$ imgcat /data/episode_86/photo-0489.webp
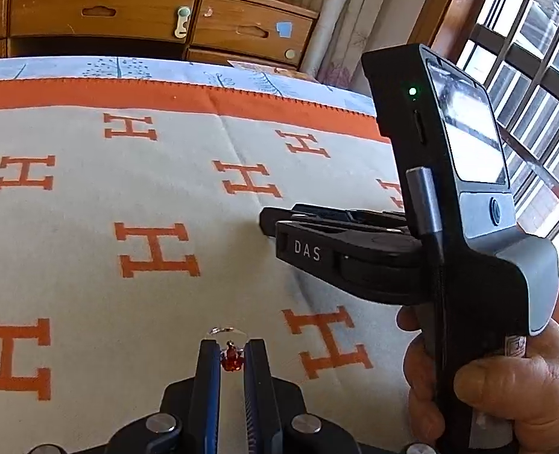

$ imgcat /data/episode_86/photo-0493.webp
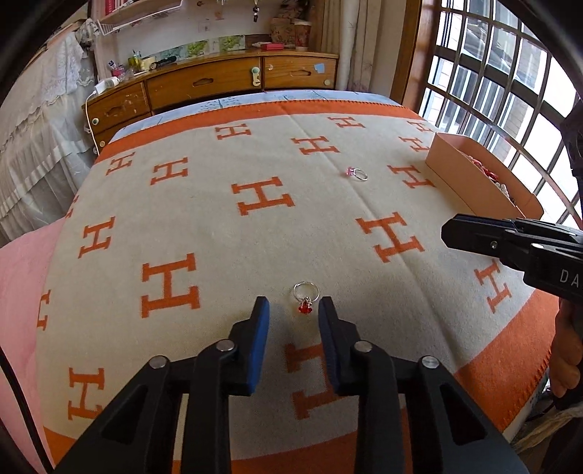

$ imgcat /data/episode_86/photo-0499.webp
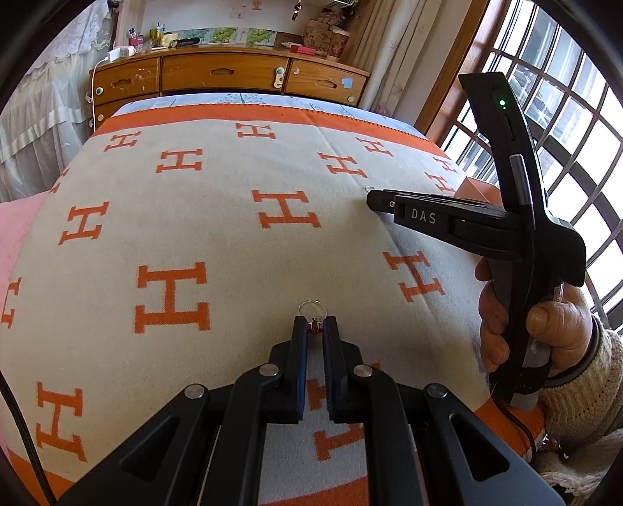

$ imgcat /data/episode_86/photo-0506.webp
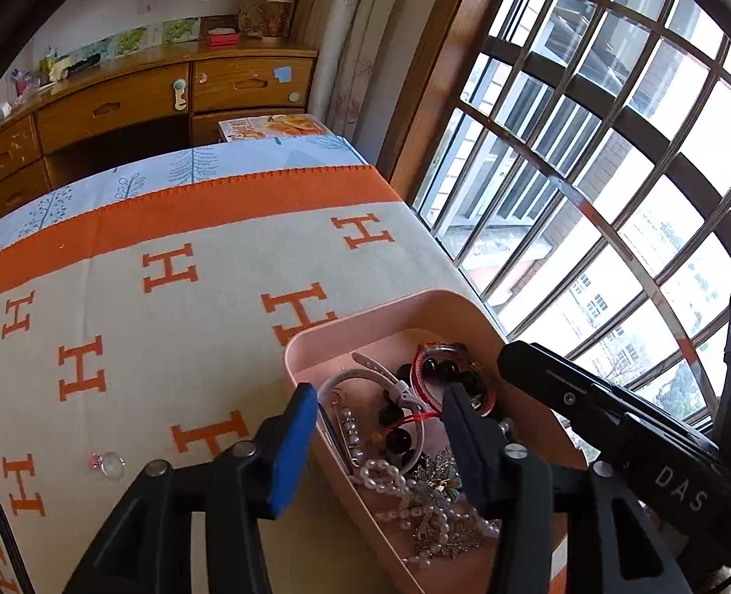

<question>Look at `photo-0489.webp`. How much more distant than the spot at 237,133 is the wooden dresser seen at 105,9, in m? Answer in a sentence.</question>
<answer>Taking the spot at 237,133 as the reference, the wooden dresser seen at 105,9 is farther away by 0.401 m.</answer>
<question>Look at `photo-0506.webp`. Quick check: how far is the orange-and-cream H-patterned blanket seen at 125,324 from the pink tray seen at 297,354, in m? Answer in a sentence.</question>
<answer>A string stretched from the orange-and-cream H-patterned blanket seen at 125,324 to the pink tray seen at 297,354 would measure 0.135 m.</answer>
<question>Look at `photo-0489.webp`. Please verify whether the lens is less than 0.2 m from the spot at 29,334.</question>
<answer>Yes</answer>
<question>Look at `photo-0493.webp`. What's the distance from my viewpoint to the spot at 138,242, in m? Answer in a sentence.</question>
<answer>In camera coordinates, the spot at 138,242 has a depth of 0.158 m.</answer>
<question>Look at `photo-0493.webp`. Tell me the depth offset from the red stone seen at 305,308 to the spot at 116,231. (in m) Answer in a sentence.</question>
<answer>Along the optical axis, the spot at 116,231 is offset behind the red stone seen at 305,308 by 0.036 m.</answer>
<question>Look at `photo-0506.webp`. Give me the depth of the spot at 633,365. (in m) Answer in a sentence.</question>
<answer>The distance between the lens and the spot at 633,365 is 0.371 m.</answer>
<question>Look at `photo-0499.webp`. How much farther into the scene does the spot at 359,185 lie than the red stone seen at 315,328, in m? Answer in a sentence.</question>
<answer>The spot at 359,185 sits deeper in the scene than the red stone seen at 315,328, by 0.106 m.</answer>
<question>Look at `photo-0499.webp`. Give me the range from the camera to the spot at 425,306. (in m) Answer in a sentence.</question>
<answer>Measured from the camera, the spot at 425,306 is 0.160 m away.</answer>
